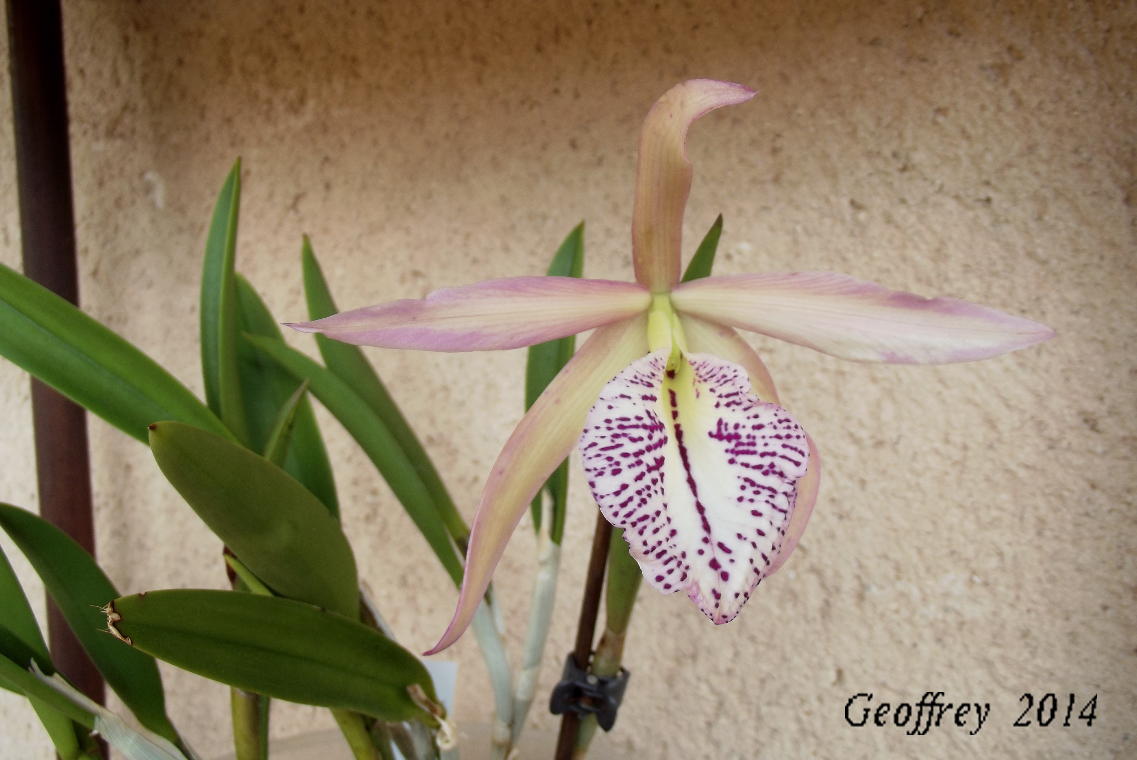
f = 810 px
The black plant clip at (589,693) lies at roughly 7.1 in from the camera.
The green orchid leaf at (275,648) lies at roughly 5.7 in from the camera.
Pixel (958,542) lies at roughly 9.3 in from the camera.
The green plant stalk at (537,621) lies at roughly 8.0 in from the camera.
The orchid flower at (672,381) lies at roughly 6.2 in from the camera.
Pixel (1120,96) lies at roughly 8.4 in from the camera.
